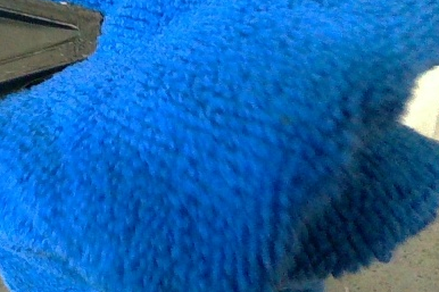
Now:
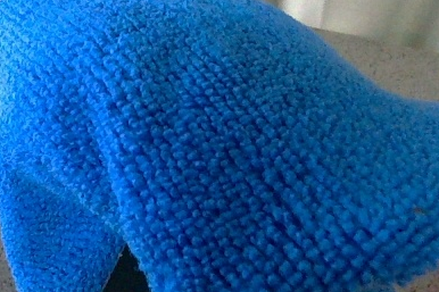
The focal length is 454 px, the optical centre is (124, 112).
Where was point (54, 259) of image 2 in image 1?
moved
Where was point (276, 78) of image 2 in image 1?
moved
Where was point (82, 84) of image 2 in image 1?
moved
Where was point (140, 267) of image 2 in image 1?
on the gripper
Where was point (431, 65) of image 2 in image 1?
out of view
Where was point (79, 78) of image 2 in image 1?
moved
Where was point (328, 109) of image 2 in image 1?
moved
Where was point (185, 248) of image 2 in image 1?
on the gripper
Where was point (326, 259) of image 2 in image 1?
on the gripper
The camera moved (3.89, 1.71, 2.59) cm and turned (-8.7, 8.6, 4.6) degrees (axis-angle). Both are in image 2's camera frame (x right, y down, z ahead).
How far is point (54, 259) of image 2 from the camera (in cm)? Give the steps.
In image 1: it moved, so can't triangulate
Depth by eye ≈ 11.5 cm
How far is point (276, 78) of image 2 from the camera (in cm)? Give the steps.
In image 1: it moved, so can't triangulate
Depth by eye ≈ 7.4 cm
